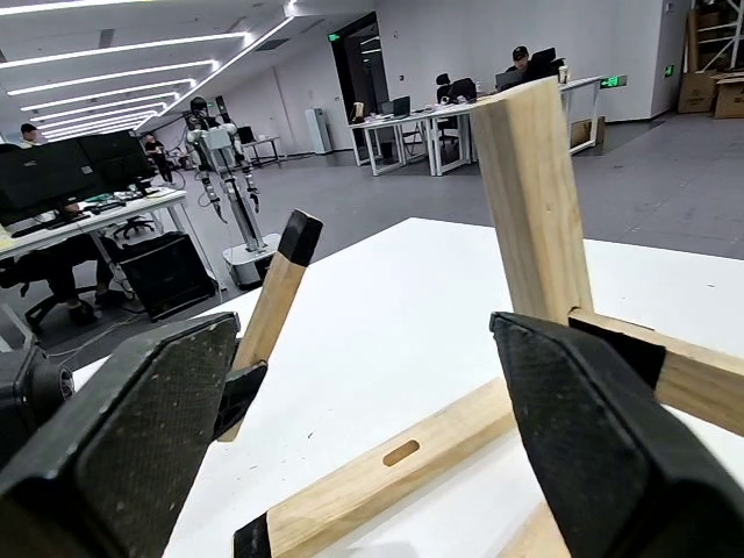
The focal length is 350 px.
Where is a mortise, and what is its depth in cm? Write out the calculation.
Pixel: (412, 446)
Opposite edges: (384, 463), (417, 443)
Size in pixels = √((417 − 384)² + (463 − 443)²) = 39 px
Real size ≈ 2.9 cm
Distance from the camera = focal length × real size / size in pixels = 350 × 2.9 / 39 = 26.0 cm
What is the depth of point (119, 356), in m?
0.068
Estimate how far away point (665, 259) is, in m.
0.424
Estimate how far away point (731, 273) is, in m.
0.372
